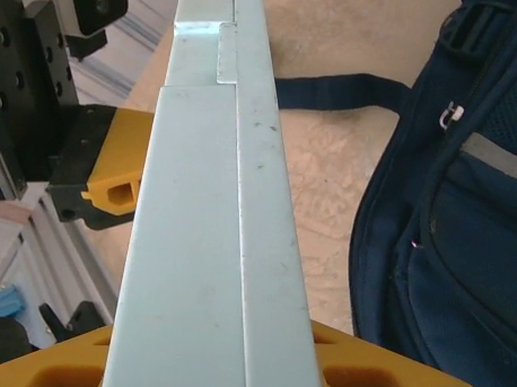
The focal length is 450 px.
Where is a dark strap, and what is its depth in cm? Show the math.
Position in the image: (333, 93)
Edge pixels: (341, 109), (342, 75)
Size in the image = sqrt((342 - 341)**2 + (109 - 75)**2) = 34 px
True size ~ 2.3 cm
Distance from the camera = focal length * true size / size in the image = 450 * 2.3 / 34 = 30.4 cm
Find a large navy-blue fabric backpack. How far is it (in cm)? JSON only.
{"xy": [464, 243], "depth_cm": 15.5}
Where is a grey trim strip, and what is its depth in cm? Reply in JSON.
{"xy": [479, 146], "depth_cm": 17.0}
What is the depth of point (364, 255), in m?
0.206
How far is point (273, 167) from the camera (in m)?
0.079
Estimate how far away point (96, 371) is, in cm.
7.0
